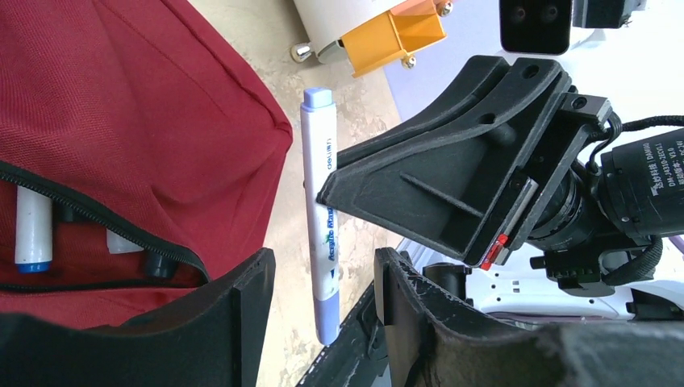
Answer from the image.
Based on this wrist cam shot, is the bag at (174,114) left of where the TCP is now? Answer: Yes
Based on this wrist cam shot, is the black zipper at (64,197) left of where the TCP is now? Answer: Yes
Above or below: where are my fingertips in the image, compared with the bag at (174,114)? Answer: Below
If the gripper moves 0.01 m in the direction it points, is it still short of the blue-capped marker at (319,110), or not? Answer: Yes
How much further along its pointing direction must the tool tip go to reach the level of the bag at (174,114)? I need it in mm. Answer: 138 mm
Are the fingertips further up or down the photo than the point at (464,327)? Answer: Up
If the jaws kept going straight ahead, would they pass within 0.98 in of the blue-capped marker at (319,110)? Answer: No
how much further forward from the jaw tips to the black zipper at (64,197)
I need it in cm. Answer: 2.7 cm
